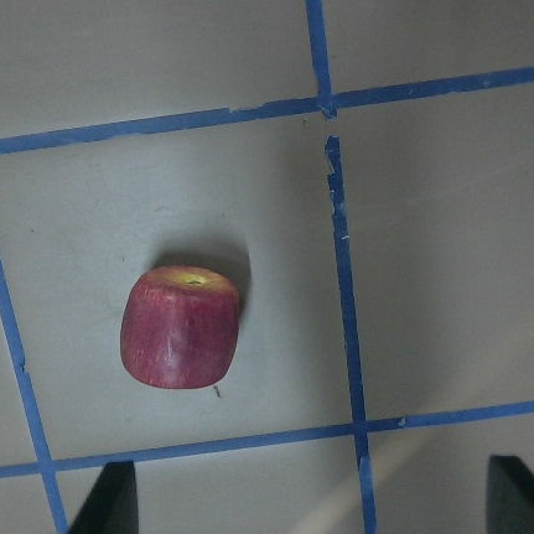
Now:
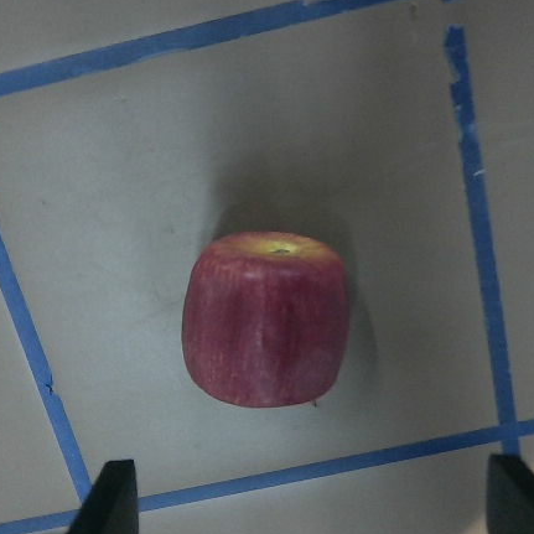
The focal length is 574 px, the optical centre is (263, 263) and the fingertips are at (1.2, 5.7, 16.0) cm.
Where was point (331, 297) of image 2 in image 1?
[222, 317]
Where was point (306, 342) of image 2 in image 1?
[201, 346]
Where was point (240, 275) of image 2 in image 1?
[160, 297]
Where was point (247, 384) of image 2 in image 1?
[158, 371]
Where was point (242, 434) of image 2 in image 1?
[163, 413]
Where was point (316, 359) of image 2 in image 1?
[207, 358]
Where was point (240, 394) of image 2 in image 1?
[153, 378]
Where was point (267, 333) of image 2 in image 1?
[174, 338]
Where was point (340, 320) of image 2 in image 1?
[227, 333]
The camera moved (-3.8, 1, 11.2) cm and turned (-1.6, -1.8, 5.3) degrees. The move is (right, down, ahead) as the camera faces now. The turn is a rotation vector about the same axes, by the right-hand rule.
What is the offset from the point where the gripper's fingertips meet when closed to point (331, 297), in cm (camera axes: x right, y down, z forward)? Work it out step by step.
Match in image 1: (222, 317)
Lens distortion: small
Without the rotation = (222, 317) rotated by (1.6, 1.8, -5.3) degrees = (245, 304)
Disparity in x = 245 - 331 = -86 px
Pixels from centre = 245 - 263 = -18 px
Depth = (focal length * move right - pixels from centre * move ahead) / disparity = (574 * (-3.8) - (-18) * 11.2) / (-86) = (-2181.2 - (-201.6)) / (-86) = -1979.6 / (-86) = 23.0 cm
Right of the camera = (x - centre x) * depth / focal length = (331 - 263) * 23.0 / 574 = 2.7 cm
Down from the camera = (y - centre y) * depth / focal length = (297 - 263) * 23.0 / 574 = 1.4 cm
From the fingertips = (right, down, depth) - fingertips = (2.7, 1.4, 23.0) - (1.2, 5.7, 16.0) = (1.5, -4.3, 7.0) cm
Between the fingers? no
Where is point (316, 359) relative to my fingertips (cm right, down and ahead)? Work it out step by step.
Match in image 1: (207, 358)
Lens distortion: small
Without the rotation = (207, 358) rotated by (1.6, 1.8, -5.3) degrees = (234, 345)
Disparity in x = 234 - 316 = -82 px
Pixels from centre = 234 - 263 = -29 px
Depth = (focal length * move right - pixels from centre * move ahead) / disparity = (574 * (-3.8) - (-29) * 11.2) / (-82) = (-2181.2 - (-324.8)) / (-82) = -1856.4 / (-82) = 22.6 cm
Right of the camera = (x - centre x) * depth / focal length = (316 - 263) * 22.6 / 574 = 2.1 cm
Down from the camera = (y - centre y) * depth / focal length = (359 - 263) * 22.6 / 574 = 3.8 cm
From the fingertips = (right, down, depth) - fingertips = (2.1, 3.8, 22.6) - (1.2, 5.7, 16.0) = (0.9, -1.9, 6.6) cm
Between the fingers? no
